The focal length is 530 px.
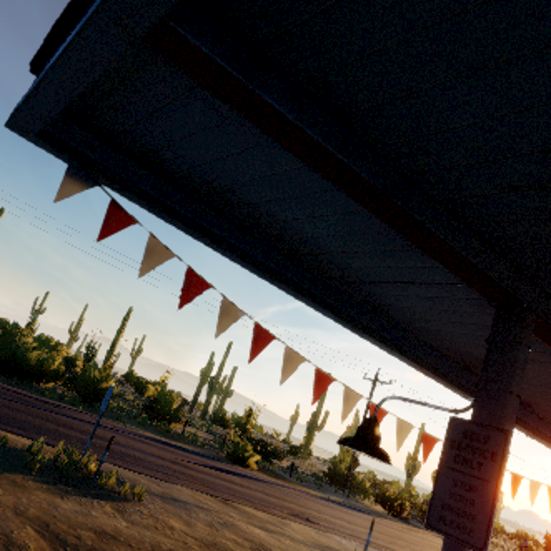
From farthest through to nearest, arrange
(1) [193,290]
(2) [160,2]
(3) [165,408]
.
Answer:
(3) [165,408] → (1) [193,290] → (2) [160,2]

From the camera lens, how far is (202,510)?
1285cm

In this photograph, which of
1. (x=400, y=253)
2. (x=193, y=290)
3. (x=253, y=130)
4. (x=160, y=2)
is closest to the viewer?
(x=160, y=2)

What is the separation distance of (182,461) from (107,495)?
881 cm

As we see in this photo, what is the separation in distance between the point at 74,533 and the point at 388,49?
793 centimetres

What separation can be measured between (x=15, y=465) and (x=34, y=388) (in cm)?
1383

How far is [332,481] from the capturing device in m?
38.4

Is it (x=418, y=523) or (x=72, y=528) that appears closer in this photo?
(x=72, y=528)

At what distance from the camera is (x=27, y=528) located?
284 inches

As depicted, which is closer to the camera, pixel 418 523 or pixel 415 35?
pixel 415 35

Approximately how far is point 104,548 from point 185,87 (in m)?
7.05

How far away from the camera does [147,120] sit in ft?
13.0

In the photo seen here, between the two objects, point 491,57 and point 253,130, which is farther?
point 253,130

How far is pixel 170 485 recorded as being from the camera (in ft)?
46.4

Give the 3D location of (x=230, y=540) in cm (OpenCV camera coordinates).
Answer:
(-101, 537, 1157)

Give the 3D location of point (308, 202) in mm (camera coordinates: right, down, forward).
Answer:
(252, -623, 4397)

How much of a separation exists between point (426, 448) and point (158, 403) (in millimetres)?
22502

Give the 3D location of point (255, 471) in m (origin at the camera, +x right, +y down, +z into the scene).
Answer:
(-1.19, 9.61, 27.79)

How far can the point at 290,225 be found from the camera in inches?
198

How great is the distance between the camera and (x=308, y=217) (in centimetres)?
470

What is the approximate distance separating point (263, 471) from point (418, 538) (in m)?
8.01

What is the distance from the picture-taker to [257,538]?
12.6 meters

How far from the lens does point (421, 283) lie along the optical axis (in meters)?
5.24
